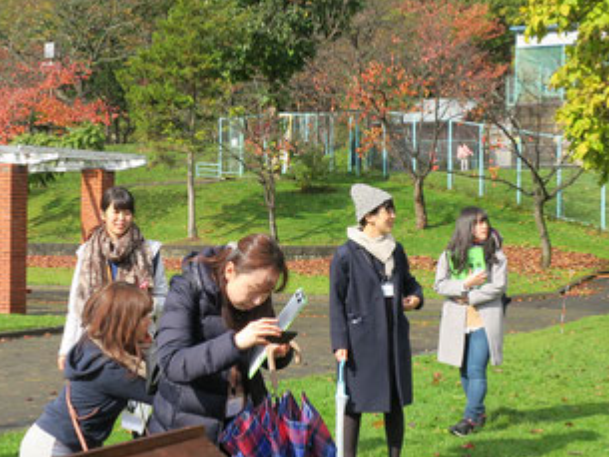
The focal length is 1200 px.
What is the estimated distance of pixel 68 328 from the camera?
6493 mm

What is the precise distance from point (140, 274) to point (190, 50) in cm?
3139

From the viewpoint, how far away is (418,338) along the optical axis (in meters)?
17.1

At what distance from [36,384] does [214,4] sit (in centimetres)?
2835

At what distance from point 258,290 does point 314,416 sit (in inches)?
25.4

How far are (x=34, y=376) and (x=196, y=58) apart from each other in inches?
1014

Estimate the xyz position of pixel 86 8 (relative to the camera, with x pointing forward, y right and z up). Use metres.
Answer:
(48.80, -8.87, 8.94)

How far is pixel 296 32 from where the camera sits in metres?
39.7

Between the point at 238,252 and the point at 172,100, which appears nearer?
the point at 238,252

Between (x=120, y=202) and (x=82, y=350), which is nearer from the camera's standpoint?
(x=82, y=350)

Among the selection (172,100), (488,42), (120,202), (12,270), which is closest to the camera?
(120,202)

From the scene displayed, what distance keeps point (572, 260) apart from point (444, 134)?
12565mm

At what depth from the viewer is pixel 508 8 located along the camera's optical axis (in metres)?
49.0

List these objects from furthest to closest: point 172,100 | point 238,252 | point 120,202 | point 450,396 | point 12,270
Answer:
point 172,100
point 12,270
point 450,396
point 120,202
point 238,252

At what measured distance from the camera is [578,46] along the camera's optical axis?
63.2ft

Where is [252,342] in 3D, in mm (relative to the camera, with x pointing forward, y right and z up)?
(4245, -185, -403)

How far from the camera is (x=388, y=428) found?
7.48m

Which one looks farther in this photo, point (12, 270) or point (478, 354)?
point (12, 270)

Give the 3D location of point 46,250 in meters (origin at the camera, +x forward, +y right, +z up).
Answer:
(34.82, -7.56, -0.64)

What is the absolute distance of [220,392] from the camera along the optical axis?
15.1ft

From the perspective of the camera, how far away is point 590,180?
35.9 m

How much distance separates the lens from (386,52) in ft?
127

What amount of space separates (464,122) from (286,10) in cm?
676
